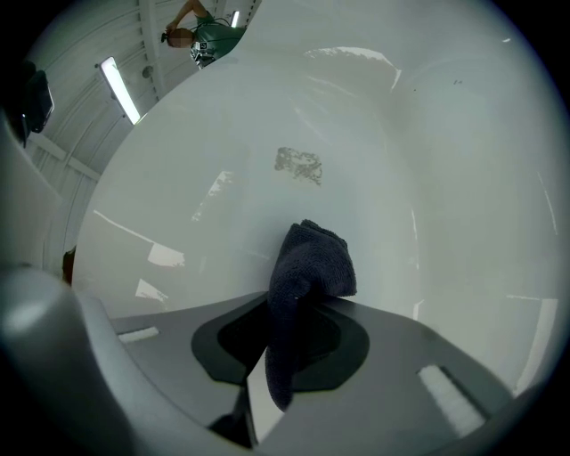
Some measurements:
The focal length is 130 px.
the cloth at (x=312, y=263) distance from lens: 3 in
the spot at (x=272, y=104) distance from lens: 7 in
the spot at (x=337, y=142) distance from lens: 7 in
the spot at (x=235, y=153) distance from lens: 6 in
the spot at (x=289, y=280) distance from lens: 3 in
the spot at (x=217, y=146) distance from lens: 5 in
